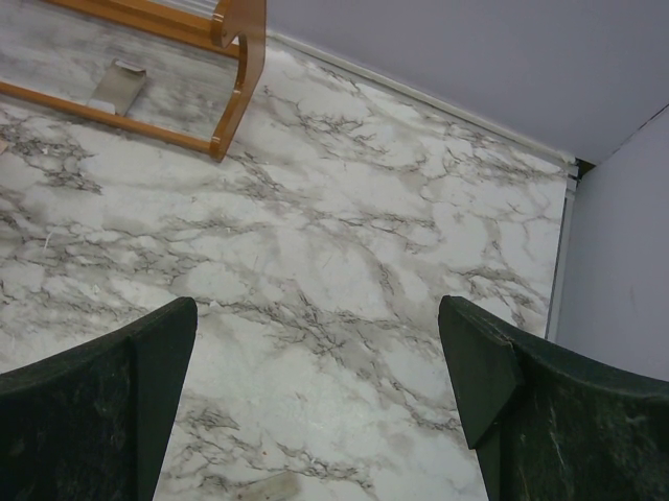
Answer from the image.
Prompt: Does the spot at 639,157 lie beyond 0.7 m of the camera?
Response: Nope.

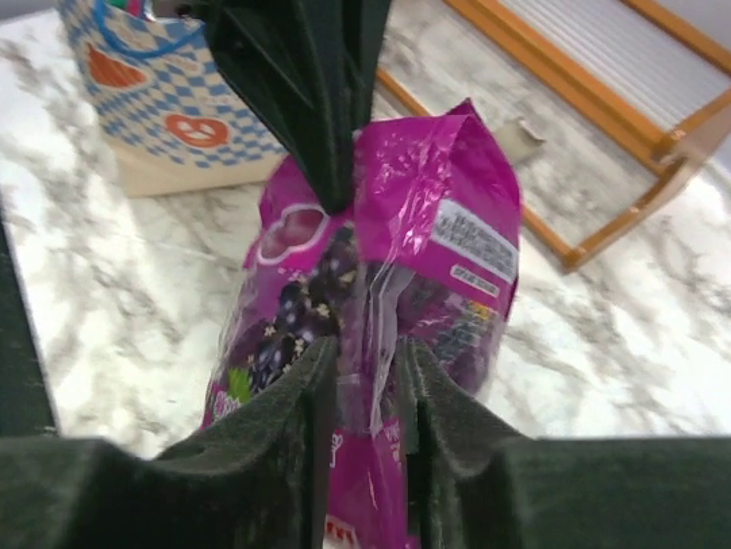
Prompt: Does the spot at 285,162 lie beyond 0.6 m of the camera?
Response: Nope.

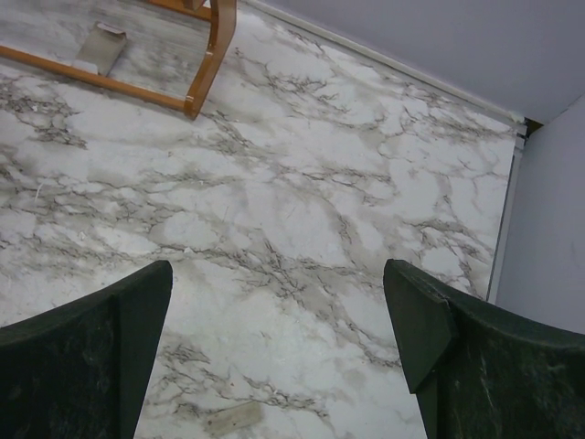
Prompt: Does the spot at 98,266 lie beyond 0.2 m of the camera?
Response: Yep.

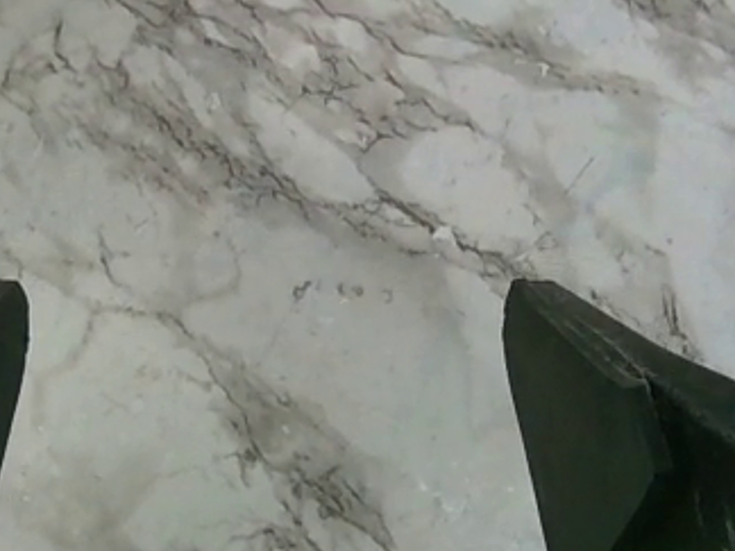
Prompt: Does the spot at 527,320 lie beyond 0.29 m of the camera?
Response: Nope.

